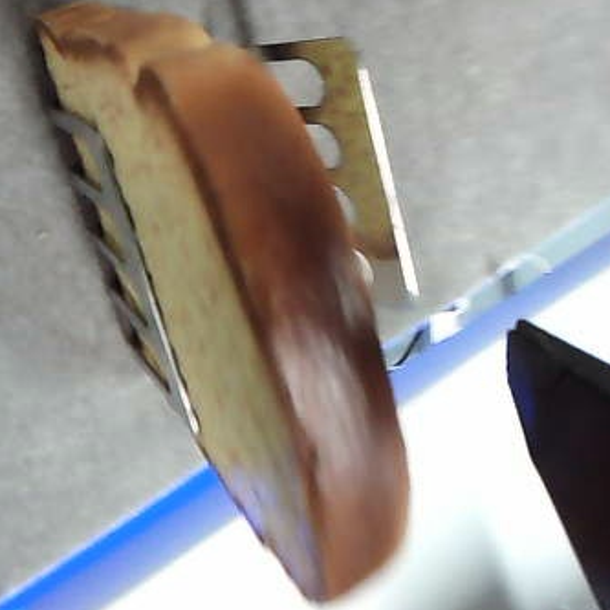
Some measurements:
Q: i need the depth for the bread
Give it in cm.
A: 10.4
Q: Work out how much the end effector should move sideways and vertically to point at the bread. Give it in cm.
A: 0.1 right / 3.1 up
